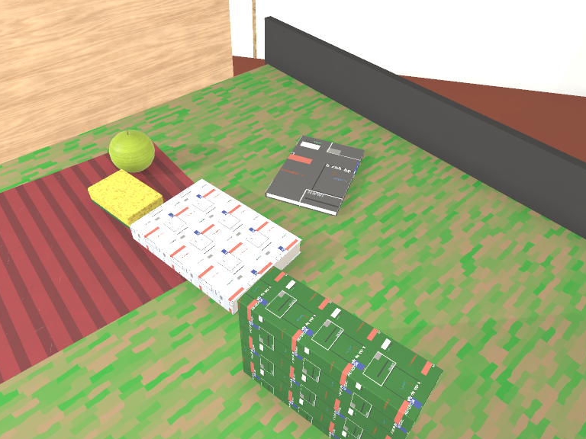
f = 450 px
depth from camera for the book at pixel 316,175
=> The book at pixel 316,175 sits about 87.2cm away.
Now determine: the spot at 166,252 or the box at pixel 331,364, which is farther from the camera?
=> The spot at 166,252 lies farther out.
Compute the depth of the spot at 231,231 in camera coordinates.
=> The spot at 231,231 sits about 73.1cm away.
How far is the sponge at pixel 124,197 from me, looking through this camera?
=> The depth is 77.8cm.
Say the depth of the spot at 294,174.
=> 87.3cm.
Is the spot at 281,360 nearer the camera than the spot at 56,77 is?
=> Yep
Say how much deeper the spot at 338,91 sits than the spot at 43,248.
=> 34.3cm.
